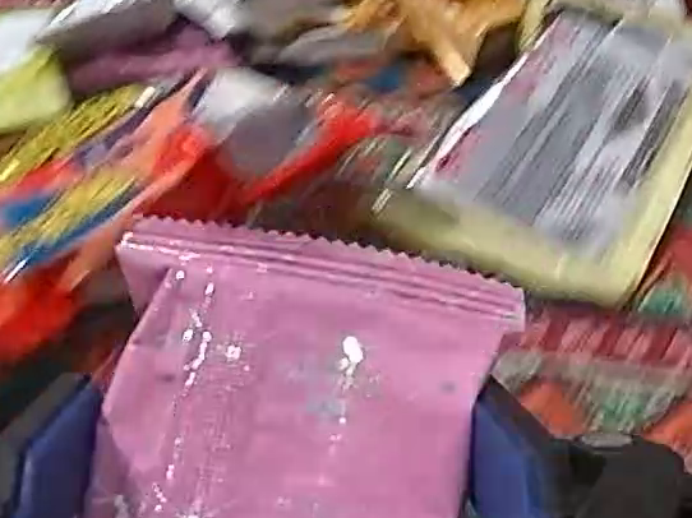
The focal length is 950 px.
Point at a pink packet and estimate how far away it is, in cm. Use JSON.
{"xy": [278, 467], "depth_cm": 12.0}
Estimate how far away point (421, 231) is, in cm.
28.2
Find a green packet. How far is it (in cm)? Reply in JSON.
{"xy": [556, 185], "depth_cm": 29.2}
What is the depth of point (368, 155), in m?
0.34
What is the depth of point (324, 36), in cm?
40.8
